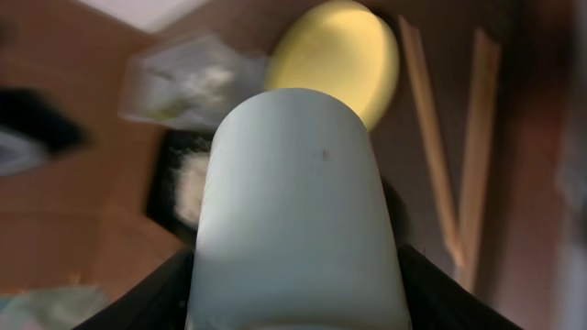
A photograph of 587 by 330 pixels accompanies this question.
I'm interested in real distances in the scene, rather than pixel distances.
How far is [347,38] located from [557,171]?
249mm

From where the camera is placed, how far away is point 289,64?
0.417m

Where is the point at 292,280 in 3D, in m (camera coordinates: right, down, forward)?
(0.000, 0.026, 0.067)

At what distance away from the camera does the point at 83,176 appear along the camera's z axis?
858 millimetres

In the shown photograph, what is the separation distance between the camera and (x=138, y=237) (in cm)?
69.8

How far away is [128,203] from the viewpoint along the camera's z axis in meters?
0.774

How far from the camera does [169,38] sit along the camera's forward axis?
76.9 cm

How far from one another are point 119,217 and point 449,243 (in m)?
0.821

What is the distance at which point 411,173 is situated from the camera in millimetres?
285

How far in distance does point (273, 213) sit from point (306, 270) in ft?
0.055

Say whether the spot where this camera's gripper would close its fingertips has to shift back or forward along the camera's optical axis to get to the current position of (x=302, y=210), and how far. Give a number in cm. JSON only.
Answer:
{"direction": "back", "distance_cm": 1.7}

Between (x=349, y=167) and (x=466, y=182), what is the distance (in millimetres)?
206

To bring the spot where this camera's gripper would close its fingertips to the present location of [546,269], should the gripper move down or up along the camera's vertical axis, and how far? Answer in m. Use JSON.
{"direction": "down", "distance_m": 0.040}

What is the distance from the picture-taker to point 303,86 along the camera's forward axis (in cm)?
40.0

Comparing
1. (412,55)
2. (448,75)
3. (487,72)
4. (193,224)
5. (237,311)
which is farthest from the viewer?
(193,224)

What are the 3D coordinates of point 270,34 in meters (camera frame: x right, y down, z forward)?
(-0.033, -0.208, 0.478)

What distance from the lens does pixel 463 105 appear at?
0.858 ft

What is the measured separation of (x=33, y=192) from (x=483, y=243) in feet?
3.368

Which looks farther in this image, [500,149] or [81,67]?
[81,67]

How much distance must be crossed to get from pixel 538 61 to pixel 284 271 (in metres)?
0.275

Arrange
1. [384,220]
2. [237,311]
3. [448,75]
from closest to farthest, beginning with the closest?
[237,311], [384,220], [448,75]

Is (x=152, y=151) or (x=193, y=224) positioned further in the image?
(x=152, y=151)

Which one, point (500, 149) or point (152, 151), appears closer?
point (500, 149)

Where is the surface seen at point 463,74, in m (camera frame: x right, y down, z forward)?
(0.156, -0.080, 0.266)

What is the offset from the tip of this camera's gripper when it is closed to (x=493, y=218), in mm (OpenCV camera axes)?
(162, 9, 140)

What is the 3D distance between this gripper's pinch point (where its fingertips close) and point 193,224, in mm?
476

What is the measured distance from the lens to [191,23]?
0.691m
